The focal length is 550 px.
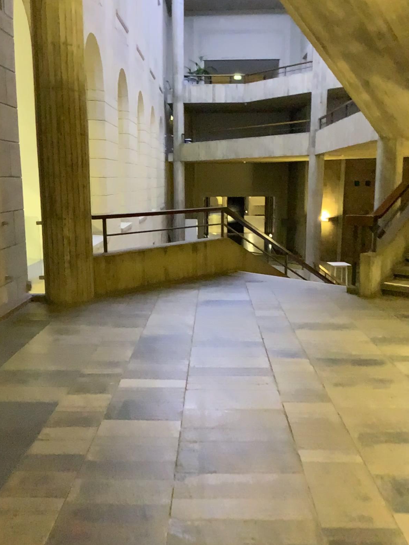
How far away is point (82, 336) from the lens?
474cm

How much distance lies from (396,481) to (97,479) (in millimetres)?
1345

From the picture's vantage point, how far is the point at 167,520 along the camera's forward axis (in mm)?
2215

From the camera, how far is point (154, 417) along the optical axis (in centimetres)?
315

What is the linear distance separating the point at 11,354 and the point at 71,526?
2299mm

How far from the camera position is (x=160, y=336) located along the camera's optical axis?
15.6 ft

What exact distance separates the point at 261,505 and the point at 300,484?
24 cm

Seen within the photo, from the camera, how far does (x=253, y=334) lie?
4.78m

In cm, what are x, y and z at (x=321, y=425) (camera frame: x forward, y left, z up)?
(306, -64, -84)

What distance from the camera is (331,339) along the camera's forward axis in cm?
461

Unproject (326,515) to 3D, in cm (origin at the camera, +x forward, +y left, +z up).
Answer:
(224, -49, -98)

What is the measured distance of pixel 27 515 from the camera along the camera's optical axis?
7.31ft

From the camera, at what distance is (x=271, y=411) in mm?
3226

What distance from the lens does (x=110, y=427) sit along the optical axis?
3.01 metres

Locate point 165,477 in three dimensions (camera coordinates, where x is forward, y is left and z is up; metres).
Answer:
(2.53, 0.18, -0.94)
